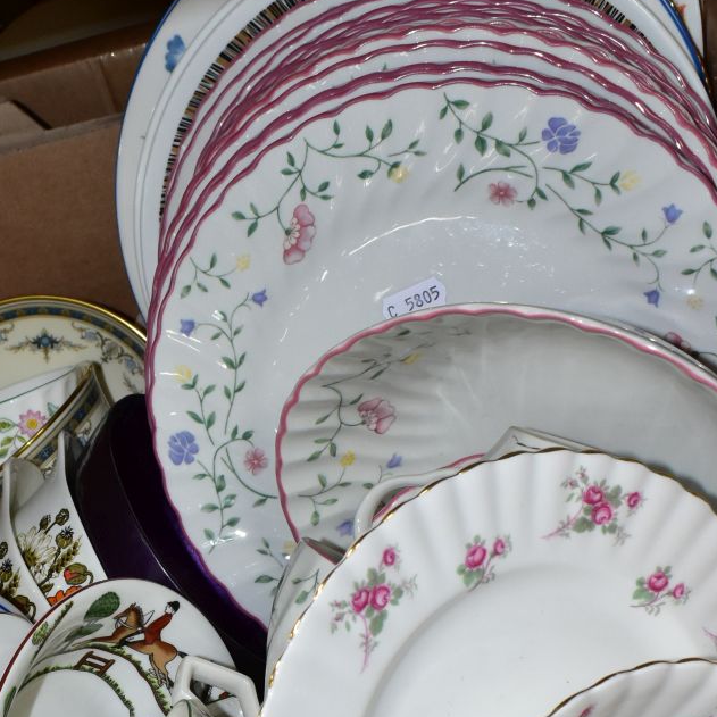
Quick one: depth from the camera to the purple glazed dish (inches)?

26.2

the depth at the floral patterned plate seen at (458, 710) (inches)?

21.8

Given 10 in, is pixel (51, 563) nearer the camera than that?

no

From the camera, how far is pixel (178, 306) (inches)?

24.4

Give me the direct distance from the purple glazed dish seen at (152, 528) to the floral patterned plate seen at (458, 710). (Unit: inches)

6.2

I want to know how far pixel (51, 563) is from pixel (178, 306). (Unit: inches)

4.1

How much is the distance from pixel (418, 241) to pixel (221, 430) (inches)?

3.6

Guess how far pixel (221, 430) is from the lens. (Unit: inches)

25.1

